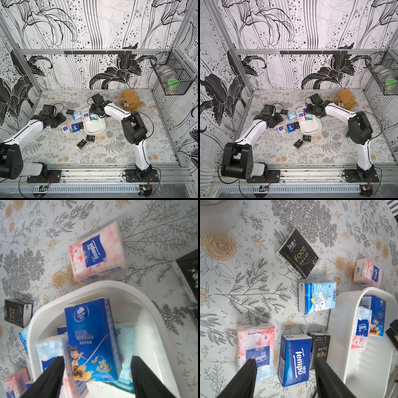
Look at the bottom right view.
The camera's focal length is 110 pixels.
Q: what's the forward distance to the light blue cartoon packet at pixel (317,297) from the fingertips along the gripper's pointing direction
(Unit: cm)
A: I'd say 11 centimetres.
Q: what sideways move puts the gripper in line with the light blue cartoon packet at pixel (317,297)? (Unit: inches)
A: 2 inches right to line up with the light blue cartoon packet at pixel (317,297).
